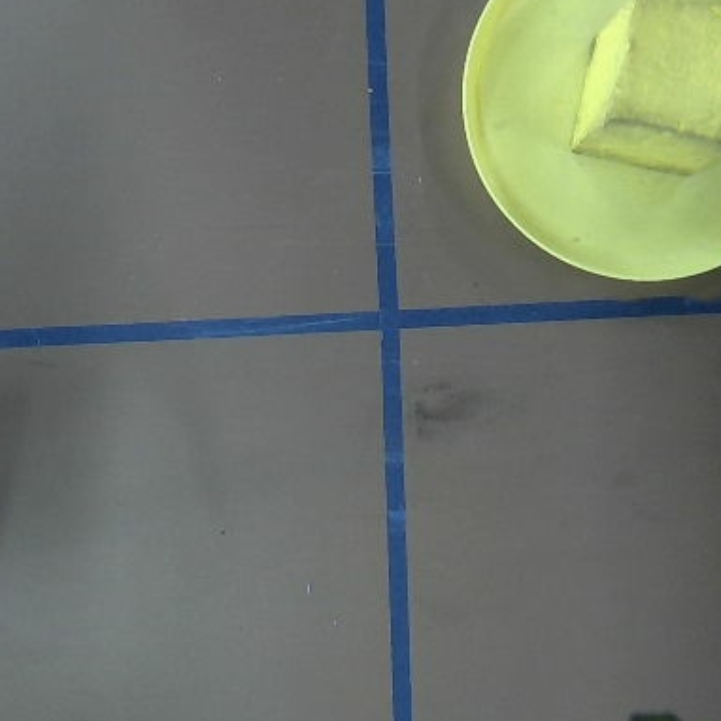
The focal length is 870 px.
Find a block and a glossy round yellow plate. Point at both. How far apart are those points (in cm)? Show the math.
Block: pixel (665, 104), depth ~ 38.7 cm
Glossy round yellow plate: pixel (614, 217), depth ~ 44.4 cm
Offset in the image plane ~ 3.8 cm
Depth offset = 44.4 - 38.7 = 5.7 cm
Total distance = sqrt(offset in the image plane**2 + depth offset**2) = sqrt(3.8**2 + 5.7**2) = 6.9 cm
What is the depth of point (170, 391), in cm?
46.1
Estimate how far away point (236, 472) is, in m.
0.462
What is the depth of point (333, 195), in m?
0.453
